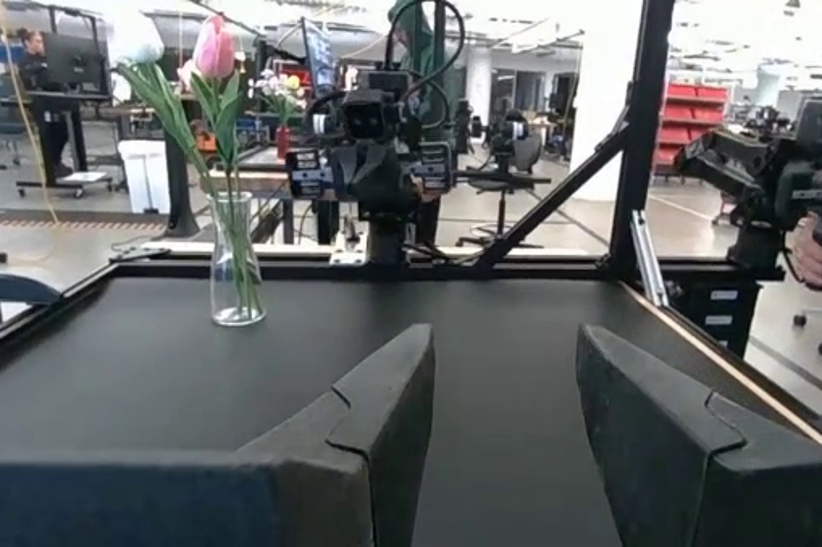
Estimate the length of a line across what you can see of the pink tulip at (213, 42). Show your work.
True size ~ 4.9 cm
Edge pixels: (213, 16), (213, 78)
Size in the image = 78 - 16 = 62 px
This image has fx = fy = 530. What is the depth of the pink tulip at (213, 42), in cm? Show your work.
Depth = focal length * true size / size in the image = 530 * 4.9 / 62 = 41.9 cm
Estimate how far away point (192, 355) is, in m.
0.52
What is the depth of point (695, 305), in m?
0.86
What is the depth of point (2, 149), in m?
4.70
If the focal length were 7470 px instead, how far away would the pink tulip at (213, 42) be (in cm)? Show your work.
Depth = focal length * true size / size in the image = 7470 * 4.9 / 62 = 590.4 cm
